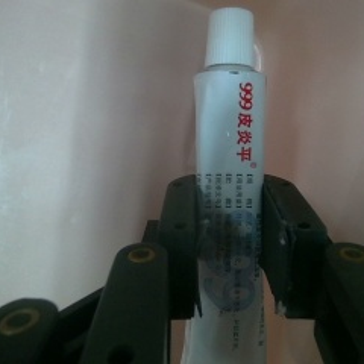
The range from the camera to the white ointment tube @ (233, 114) is 3.7in.
Looking through the camera, the point at (197, 102) is about 3.9in away.
A string stretched from the point at (257, 304) to the white ointment tube @ (233, 114) would measure 2.2in.
